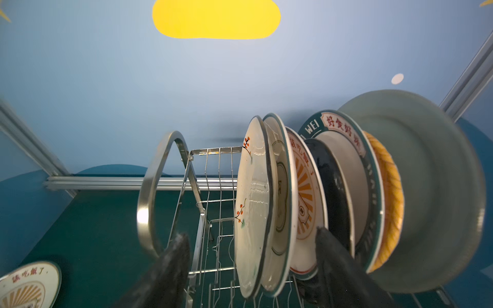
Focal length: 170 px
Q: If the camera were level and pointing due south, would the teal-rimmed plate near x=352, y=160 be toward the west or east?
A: west
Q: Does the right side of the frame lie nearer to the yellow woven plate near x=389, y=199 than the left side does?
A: yes
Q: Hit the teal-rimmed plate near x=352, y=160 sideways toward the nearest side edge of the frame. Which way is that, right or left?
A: right
